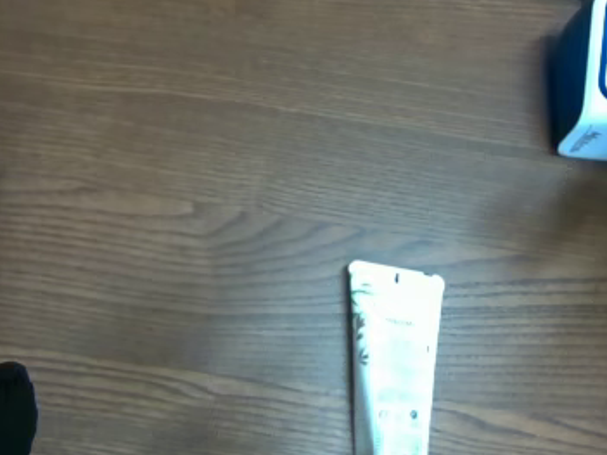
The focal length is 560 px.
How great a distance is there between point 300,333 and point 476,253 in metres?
0.153

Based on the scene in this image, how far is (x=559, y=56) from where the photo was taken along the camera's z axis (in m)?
0.470

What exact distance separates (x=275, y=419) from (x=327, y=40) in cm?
31.0

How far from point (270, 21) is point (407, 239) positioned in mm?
222

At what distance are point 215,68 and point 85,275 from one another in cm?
19.5

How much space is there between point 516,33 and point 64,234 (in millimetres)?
420

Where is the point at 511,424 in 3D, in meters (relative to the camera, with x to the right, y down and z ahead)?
(0.153, 0.145, 0.415)

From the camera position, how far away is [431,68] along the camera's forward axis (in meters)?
0.482

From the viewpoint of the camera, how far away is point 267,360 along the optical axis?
41.3cm

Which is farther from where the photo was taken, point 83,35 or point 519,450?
point 83,35

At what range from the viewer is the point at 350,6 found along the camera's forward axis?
0.491 m

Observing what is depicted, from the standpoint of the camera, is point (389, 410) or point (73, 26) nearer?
point (389, 410)

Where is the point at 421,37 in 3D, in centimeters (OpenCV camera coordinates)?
(10.5, -16.9, 48.8)

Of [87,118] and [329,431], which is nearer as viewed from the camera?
[329,431]

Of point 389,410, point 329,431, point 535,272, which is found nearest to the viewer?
point 389,410

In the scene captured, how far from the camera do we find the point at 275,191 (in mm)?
445

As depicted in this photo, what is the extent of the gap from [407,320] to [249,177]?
0.163 meters

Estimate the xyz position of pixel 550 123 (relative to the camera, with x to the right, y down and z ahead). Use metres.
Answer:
(0.216, -0.090, 0.477)

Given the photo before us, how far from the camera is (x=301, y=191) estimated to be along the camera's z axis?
44.6 cm

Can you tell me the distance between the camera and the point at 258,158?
0.450 metres

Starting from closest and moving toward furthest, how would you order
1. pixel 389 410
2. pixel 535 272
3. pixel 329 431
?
pixel 389 410 → pixel 329 431 → pixel 535 272

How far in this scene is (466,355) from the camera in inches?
16.71

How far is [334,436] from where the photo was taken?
0.404m
